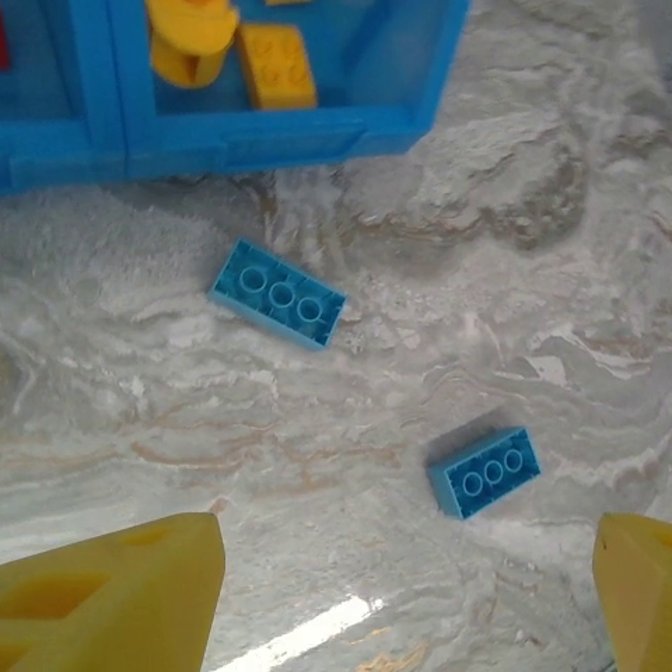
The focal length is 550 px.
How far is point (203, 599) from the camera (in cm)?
8.6
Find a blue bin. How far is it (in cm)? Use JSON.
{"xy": [39, 125], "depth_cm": 20.8}
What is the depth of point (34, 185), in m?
0.23
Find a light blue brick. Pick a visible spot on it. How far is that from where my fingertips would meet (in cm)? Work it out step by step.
Where the fingertips would meet: pixel (408, 543), depth ≈ 9.3 cm
Light blue brick: pixel (258, 286), depth ≈ 27.9 cm
Ahead = object depth - fingertip depth = 27.9 - 9.3 = 18.6 cm
Right of the fingertips ≈ -7.3 cm
Down from the fingertips ≈ -6.1 cm
Total distance = √(ahead² + right² + down²) = √(18.6² + (-7.3)² + (-6.1)²) = 20.9 cm
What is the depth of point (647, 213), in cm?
45.4
